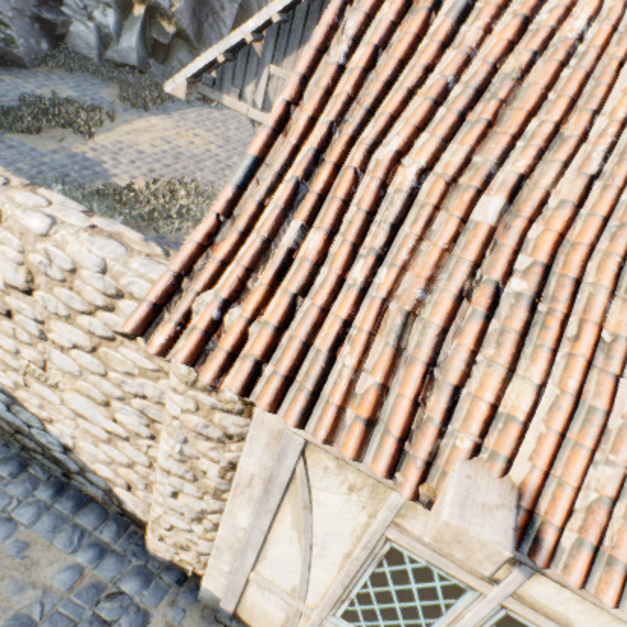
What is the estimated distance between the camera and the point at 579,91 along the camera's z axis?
2.95 m

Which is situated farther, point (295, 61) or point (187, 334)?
point (295, 61)

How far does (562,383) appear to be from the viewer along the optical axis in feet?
8.74

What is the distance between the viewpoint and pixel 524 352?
2.76 m

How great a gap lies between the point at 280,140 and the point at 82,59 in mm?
13584

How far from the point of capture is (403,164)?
9.96 ft

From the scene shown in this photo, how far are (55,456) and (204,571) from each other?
1.86m

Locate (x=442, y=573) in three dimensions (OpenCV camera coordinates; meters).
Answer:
(0.81, 1.60, 3.04)

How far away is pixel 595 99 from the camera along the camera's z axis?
2.92m

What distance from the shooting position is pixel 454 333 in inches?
111

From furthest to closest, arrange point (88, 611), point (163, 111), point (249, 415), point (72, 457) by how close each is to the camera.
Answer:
point (163, 111), point (72, 457), point (88, 611), point (249, 415)

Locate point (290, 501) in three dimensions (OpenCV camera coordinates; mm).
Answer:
(-134, 1244, 3349)

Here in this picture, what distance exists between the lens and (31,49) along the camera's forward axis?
12.8 metres

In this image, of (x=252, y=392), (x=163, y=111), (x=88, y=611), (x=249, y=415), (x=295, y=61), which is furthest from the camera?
(x=163, y=111)

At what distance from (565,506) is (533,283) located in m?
1.23

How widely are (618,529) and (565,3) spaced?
130 inches

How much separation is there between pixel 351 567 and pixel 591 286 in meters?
2.41

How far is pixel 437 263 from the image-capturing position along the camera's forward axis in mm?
2850

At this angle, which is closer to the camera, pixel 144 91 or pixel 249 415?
pixel 249 415

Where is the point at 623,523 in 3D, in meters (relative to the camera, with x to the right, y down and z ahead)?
(1.66, 1.11, 2.50)

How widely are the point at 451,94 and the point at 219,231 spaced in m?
1.77

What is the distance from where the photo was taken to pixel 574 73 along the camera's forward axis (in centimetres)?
298

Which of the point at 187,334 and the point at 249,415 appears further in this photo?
the point at 249,415
